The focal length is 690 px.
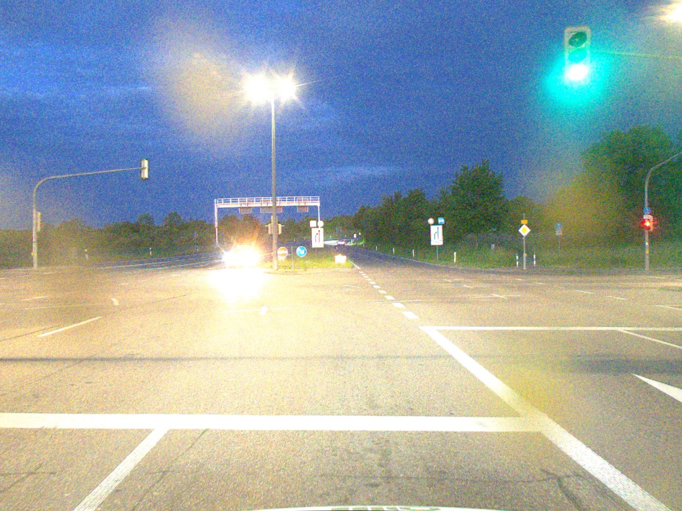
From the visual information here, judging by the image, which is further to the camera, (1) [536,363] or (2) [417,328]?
(2) [417,328]

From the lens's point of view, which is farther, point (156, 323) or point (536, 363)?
point (156, 323)

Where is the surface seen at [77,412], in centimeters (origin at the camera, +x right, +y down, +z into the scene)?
(-250, 142, 657)

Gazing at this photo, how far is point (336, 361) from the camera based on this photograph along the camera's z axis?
947cm

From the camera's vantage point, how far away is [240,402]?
700 cm

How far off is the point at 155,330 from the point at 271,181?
31.2 metres

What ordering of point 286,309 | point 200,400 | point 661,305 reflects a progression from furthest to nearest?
point 661,305 → point 286,309 → point 200,400

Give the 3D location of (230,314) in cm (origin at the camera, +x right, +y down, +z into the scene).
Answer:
(-264, 134, 1649)

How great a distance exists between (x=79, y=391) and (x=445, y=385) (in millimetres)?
4039

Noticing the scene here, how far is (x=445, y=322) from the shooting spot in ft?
47.5

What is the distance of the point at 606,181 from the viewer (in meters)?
56.7

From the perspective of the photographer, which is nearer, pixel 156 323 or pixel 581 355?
pixel 581 355

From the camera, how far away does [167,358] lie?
31.9 feet

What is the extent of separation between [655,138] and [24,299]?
50.9 meters

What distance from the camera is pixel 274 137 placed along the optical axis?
4375 centimetres

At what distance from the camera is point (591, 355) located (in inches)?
397

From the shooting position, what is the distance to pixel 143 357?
9813 mm

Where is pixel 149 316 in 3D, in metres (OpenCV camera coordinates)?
(-4.34, 1.33, 15.68)

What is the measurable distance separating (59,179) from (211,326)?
32854mm

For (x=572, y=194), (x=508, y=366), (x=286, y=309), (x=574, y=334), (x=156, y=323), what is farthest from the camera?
(x=572, y=194)

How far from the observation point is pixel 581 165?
5935 cm

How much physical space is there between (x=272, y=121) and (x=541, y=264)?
22689mm

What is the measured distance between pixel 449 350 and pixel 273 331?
12.2 feet
